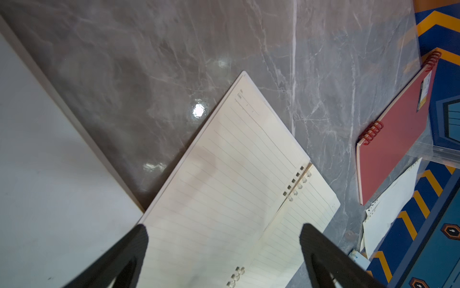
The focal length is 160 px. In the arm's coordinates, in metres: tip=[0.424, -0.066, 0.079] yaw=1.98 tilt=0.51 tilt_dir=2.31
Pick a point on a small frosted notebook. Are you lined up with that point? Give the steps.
Small frosted notebook: at (245, 188)
Going straight down, the gripper lands at: (193, 181)
Error right in the image: about 0.058 m
Error up in the image: about -0.025 m
Image right, in the arm's axes = (cos(yaw), sin(yaw)) = (cos(1.98), sin(1.98)) = (-0.398, 0.917)
Image up, in the arm's axes = (-sin(yaw), cos(yaw)) = (-0.917, -0.398)
Move = error right * image right + error up * image up = 0.058 * (-0.398, 0.917) + (-0.025) * (-0.917, -0.398) = (0.000, 0.063) m
Target = tip + move = (0.424, -0.066) + (0.000, 0.063) = (0.424, -0.003) m
Length of the move = sqrt(0.000^2 + 0.063^2) = 0.063 m
Lined up (within 0.02 m)? 0.063 >= 0.02, so no
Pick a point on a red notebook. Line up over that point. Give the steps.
Red notebook: at (388, 137)
Going straight down, the gripper lands at: (193, 181)
Error right in the image: about 0.396 m
Error up in the image: about -0.014 m, ignoring height (the point only appears above the landing spot because of the viewpoint)
Image right, in the arm's axes = (cos(yaw), sin(yaw)) = (cos(1.98), sin(1.98)) = (-0.398, 0.917)
Image up, in the arm's axes = (-sin(yaw), cos(yaw)) = (-0.917, -0.398)
Move = error right * image right + error up * image up = 0.396 * (-0.398, 0.917) + (-0.014) * (-0.917, -0.398) = (-0.145, 0.369) m
Target = tip + move = (0.424, -0.066) + (-0.145, 0.369) = (0.279, 0.303) m
Length of the move = sqrt((-0.145)^2 + 0.369^2) = 0.396 m
Already lined up (within 0.02 m)? 0.396 >= 0.02, so no
